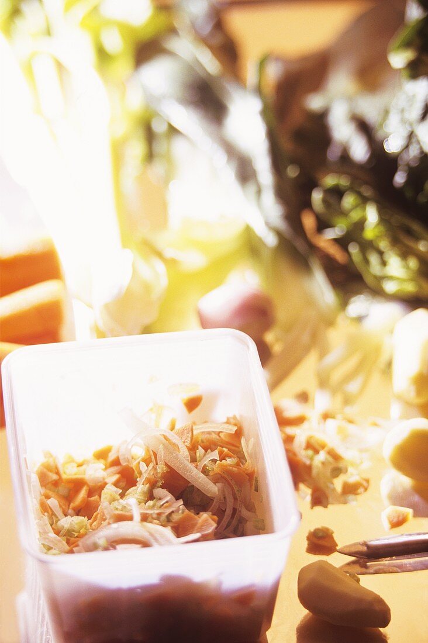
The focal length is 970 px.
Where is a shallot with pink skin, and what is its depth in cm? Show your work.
Pixel: (237, 309)
Edges: (197, 304), (273, 314)
Size in the image = √((273 − 197)² + (314 − 304)²) = 77 px
Physical size ≈ 4.2 cm
Distance from the camera = focal length × physical size / size in the image = 970 × 4.2 / 77 = 52.9 cm
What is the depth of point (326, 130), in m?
0.670
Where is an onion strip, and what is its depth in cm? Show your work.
Pixel: (182, 466)
Edges: (146, 435), (216, 495)
Size in the image = √((216 − 146)² + (495 − 435)²) = 92 px
Physical size ≈ 3.6 cm
Distance from the camera = focal length × physical size / size in the image = 970 × 3.6 / 92 = 38.0 cm
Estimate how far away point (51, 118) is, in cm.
63.8
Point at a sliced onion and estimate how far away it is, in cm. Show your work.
Pixel: (128, 536)
Edges: (81, 539), (180, 539)
Size in the image = 180 − 81 = 99 px
Physical size ≈ 3.6 cm
Distance from the camera = focal length × physical size / size in the image = 970 × 3.6 / 99 = 35.3 cm
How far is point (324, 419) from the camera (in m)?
0.484
